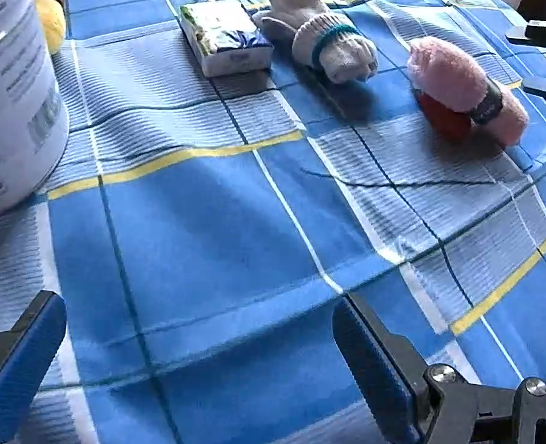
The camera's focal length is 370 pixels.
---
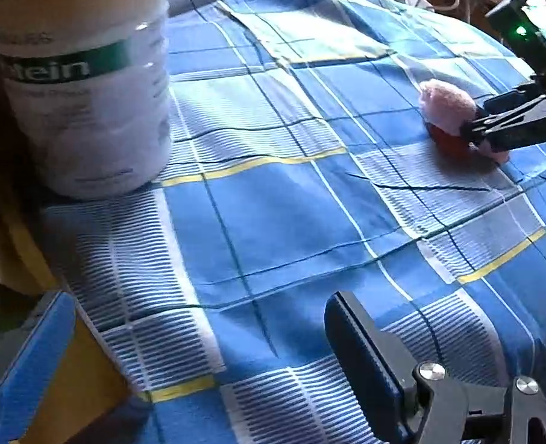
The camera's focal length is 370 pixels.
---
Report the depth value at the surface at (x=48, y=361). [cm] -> I'd estimate 8.3 centimeters.
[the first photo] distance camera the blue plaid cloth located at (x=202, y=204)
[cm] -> Somewhere near 19.5 centimeters.
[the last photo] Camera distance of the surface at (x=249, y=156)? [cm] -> Maybe 29.8 centimeters.
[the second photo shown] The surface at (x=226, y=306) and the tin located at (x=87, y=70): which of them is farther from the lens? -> The surface at (x=226, y=306) is the farther one.
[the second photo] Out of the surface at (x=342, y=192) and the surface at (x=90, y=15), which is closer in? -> It's the surface at (x=90, y=15).
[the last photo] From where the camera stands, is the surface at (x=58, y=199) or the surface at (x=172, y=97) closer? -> The surface at (x=58, y=199) is nearer.
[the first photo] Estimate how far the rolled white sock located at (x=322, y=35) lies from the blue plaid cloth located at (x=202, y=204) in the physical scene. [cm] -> It comes to 15.1 centimeters.
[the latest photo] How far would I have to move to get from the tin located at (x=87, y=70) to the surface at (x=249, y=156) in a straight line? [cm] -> Estimated: 15.2 centimeters.
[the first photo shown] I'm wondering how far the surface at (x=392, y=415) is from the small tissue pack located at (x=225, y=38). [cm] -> Somewhere around 24.5 centimeters.
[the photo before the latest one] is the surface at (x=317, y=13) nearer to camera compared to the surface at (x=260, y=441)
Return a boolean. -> False
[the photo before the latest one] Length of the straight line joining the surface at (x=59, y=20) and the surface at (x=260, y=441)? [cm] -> Estimated: 28.7 centimeters.
